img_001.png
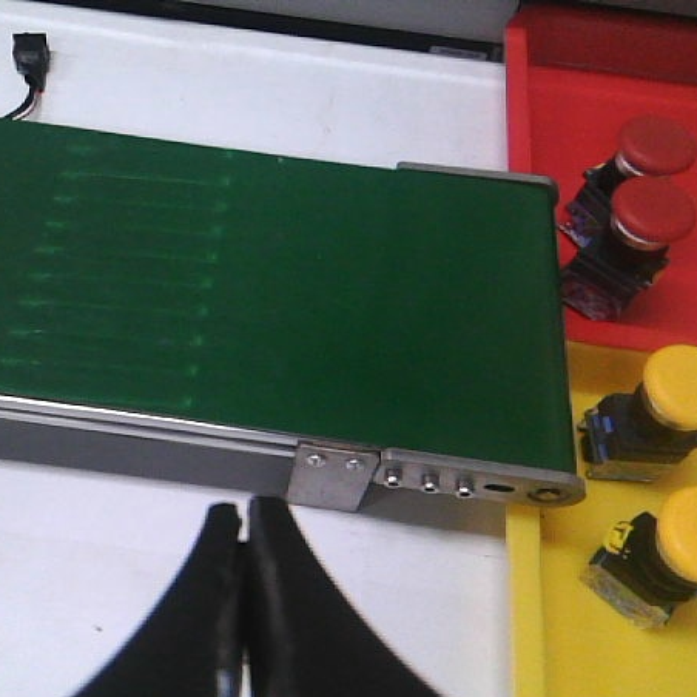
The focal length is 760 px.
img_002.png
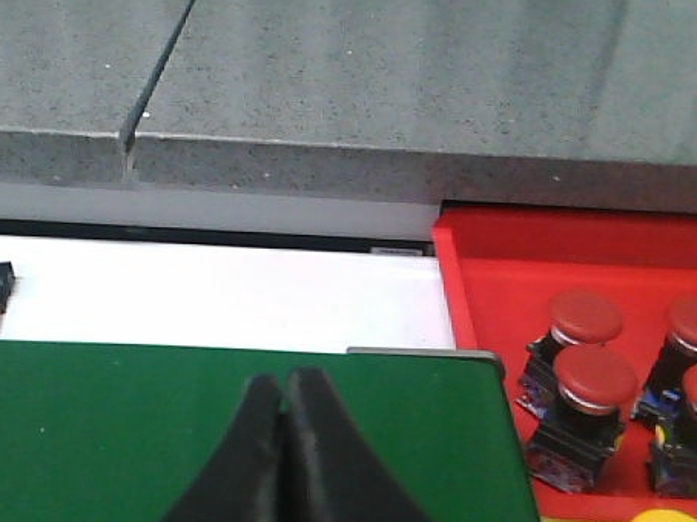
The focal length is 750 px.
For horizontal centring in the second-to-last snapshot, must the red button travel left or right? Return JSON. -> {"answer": "left"}
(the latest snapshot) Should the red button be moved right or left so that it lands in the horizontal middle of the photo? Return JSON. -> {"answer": "left"}
